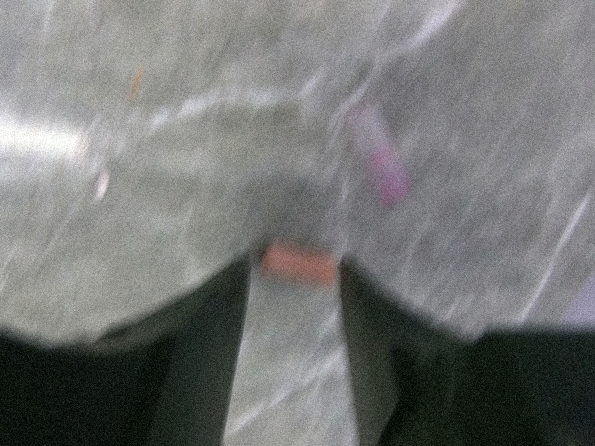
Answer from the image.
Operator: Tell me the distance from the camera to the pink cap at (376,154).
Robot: 13.5 cm
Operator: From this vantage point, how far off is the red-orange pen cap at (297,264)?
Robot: 15.7 cm
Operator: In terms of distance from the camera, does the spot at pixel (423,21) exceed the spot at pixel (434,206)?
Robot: no
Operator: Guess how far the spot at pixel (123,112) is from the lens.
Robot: 11.9 cm
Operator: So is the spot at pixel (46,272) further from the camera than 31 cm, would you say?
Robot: no
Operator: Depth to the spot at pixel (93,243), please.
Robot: 13.7 cm
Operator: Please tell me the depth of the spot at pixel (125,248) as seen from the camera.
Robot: 14.1 cm
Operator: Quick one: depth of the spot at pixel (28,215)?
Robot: 12.7 cm
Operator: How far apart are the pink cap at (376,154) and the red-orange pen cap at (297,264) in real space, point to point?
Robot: 5.7 cm
